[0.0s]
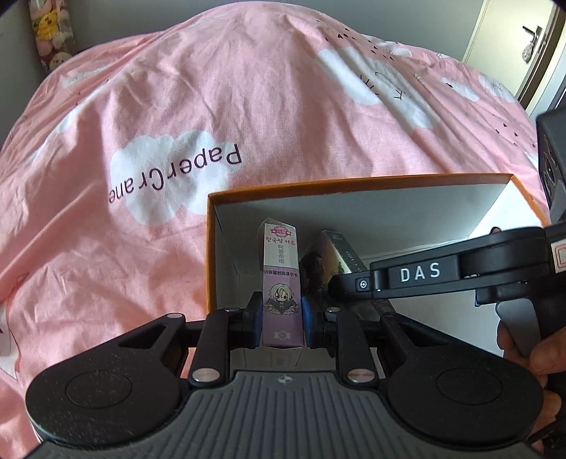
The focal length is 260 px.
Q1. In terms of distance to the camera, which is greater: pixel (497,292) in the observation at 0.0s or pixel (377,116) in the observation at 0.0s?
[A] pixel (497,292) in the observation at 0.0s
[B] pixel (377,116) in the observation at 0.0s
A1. B

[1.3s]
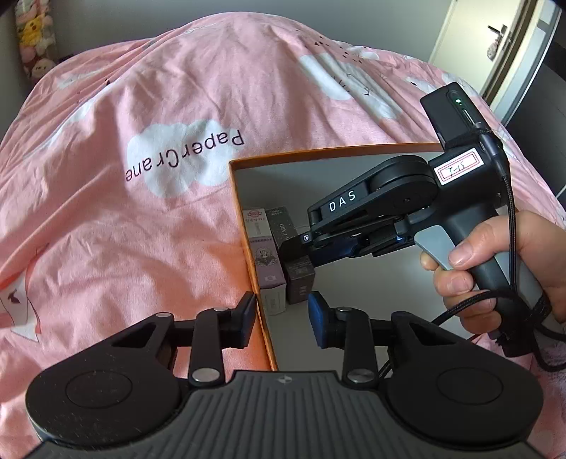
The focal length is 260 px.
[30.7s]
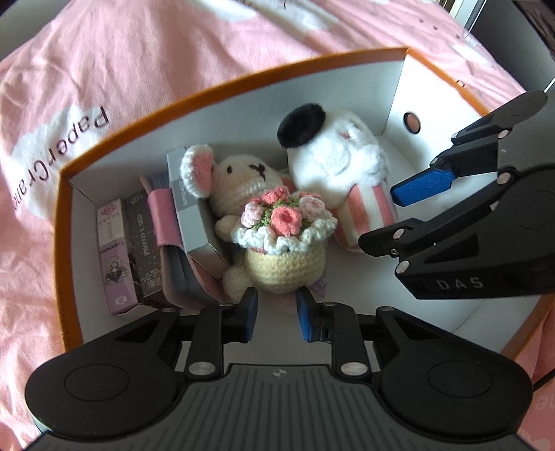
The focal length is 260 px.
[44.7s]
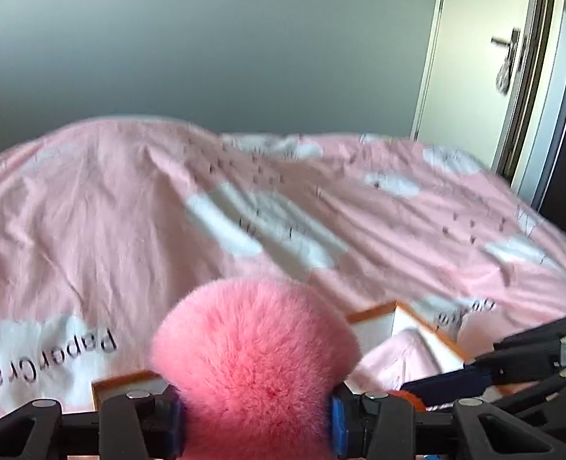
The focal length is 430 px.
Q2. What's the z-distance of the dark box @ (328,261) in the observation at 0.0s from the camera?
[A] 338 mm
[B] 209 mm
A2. B

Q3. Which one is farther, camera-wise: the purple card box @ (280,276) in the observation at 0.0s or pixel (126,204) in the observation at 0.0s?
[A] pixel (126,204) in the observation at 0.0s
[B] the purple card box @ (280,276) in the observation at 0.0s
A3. A

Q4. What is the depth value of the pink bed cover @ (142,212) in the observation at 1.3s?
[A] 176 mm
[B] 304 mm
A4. B

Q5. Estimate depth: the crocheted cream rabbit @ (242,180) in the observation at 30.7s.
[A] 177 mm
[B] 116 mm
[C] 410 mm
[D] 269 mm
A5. A

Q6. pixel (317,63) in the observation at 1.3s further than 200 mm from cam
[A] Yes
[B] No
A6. A

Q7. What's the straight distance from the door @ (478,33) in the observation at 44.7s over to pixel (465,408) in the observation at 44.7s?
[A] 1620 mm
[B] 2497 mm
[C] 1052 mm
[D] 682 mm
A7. B

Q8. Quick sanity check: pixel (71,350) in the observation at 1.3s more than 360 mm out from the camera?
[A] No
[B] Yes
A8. A

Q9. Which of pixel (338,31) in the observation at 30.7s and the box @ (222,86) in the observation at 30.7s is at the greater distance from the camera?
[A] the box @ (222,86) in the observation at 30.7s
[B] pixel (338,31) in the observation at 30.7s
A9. B

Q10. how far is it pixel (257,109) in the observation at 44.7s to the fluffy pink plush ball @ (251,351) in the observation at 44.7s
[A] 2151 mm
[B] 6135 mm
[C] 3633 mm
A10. A

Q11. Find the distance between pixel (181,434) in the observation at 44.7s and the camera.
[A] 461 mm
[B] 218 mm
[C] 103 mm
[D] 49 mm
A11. C

